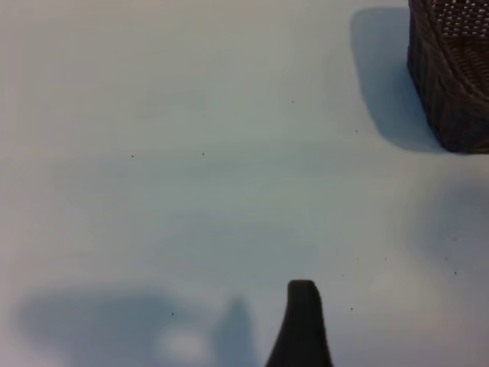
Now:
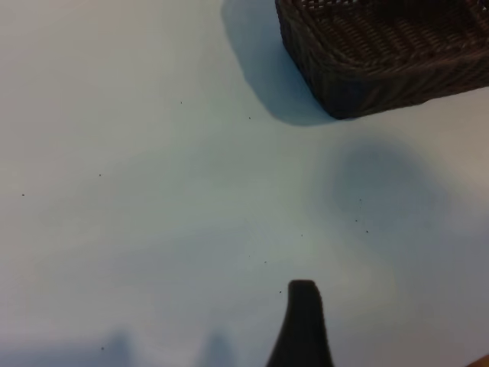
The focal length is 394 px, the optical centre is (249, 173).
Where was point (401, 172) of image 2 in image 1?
out of view
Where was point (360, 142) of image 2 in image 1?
[469, 182]
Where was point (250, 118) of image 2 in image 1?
[357, 132]
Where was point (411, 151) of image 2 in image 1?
out of view
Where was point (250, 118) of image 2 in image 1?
[357, 131]
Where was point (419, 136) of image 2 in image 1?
out of view
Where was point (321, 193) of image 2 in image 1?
[416, 223]
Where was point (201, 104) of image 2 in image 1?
[311, 108]
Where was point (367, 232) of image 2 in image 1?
[458, 276]
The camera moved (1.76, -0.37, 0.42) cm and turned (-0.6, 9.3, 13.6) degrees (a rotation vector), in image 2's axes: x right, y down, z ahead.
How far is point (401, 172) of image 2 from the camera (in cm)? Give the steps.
In image 1: out of view, so can't triangulate
Depth by eye ≈ 22.6 cm
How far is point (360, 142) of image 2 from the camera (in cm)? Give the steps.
In image 1: (469, 182)
Lens distortion: small
Without the rotation = (469, 182) rotated by (0.6, -9.3, -13.6) degrees = (388, 136)
Parallax in x = 388 - 360 = 28 px
Pixels from centre = 388 - 249 = 139 px
Depth = (focal length × move right - pixels from centre × move ahead) / parallax = (394 × 1.76 - 139 × 0.42) / 28 = (693.44 - 58.38) / 28 = 635.06 / 28 = 22.7 cm
